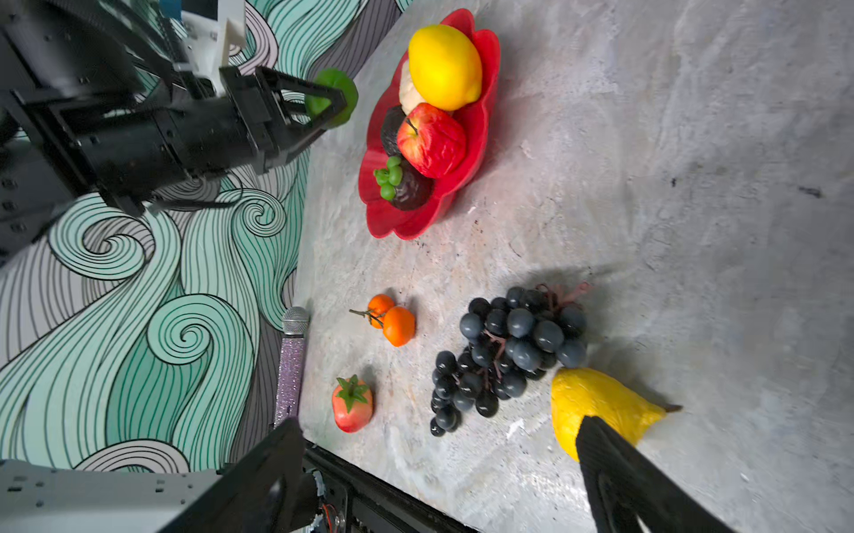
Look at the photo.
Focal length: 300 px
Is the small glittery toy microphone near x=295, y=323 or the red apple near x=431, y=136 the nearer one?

The red apple

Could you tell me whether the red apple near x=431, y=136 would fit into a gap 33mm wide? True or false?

False

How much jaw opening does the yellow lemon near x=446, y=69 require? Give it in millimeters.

72mm

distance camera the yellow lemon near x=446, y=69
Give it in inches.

11.4in

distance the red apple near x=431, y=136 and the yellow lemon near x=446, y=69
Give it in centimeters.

5.8cm

